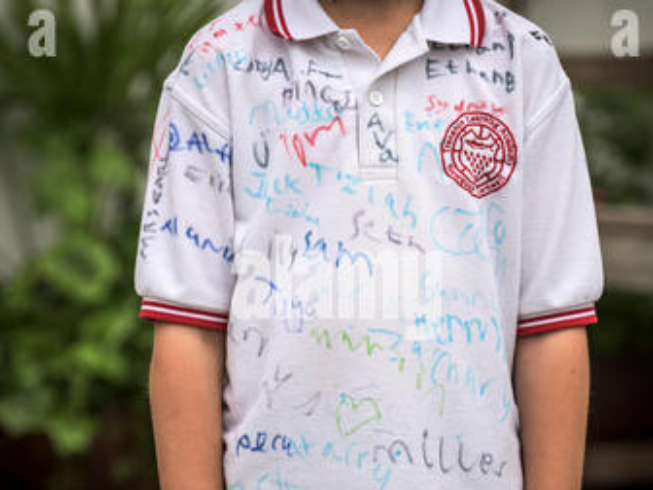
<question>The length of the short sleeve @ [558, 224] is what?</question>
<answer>0.17 m.</answer>
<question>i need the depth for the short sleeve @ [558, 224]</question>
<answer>1.25 m.</answer>
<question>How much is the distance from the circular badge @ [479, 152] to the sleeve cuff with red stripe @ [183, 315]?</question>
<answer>0.23 m.</answer>
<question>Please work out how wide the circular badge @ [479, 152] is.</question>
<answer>0.06 m.</answer>
